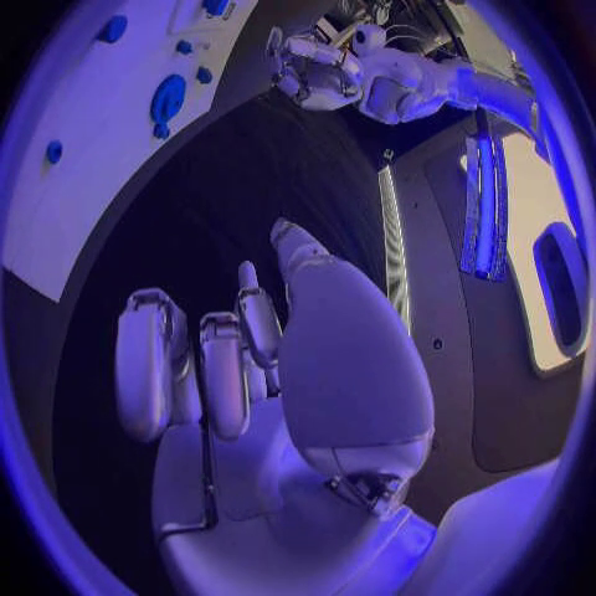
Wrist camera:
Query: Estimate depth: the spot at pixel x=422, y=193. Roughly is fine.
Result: 1.4 m.
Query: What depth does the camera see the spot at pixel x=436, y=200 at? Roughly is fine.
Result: 1.3 m.
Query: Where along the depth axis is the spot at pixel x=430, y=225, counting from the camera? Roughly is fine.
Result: 1.3 m.
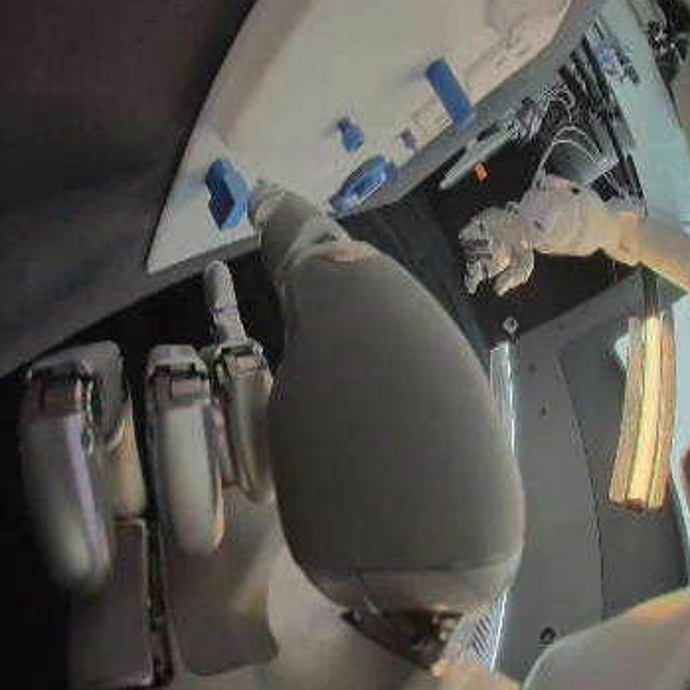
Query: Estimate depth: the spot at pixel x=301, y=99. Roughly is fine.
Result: 0.1 m.
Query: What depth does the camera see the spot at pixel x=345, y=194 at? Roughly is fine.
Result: 0.3 m.
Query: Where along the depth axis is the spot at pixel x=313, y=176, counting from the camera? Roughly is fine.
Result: 0.2 m.
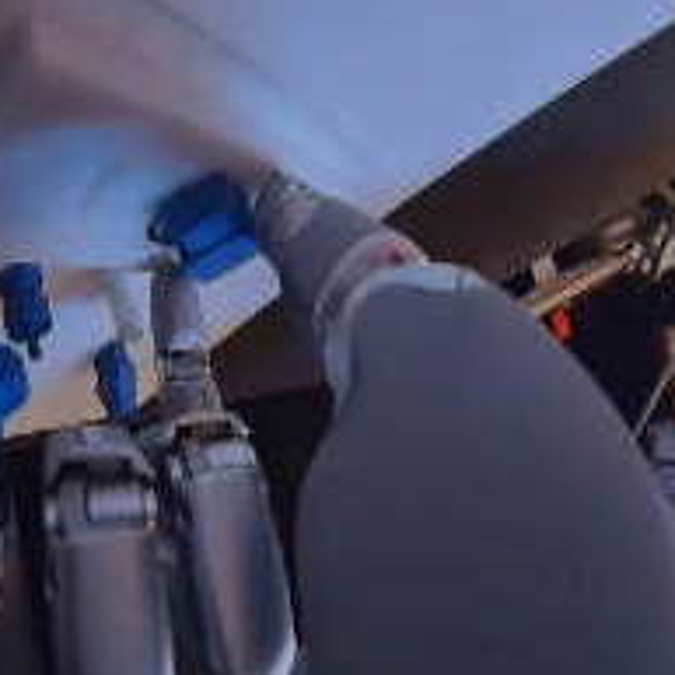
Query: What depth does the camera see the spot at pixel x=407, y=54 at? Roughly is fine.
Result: 0.1 m.
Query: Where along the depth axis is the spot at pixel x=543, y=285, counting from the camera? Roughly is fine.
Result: 1.4 m.
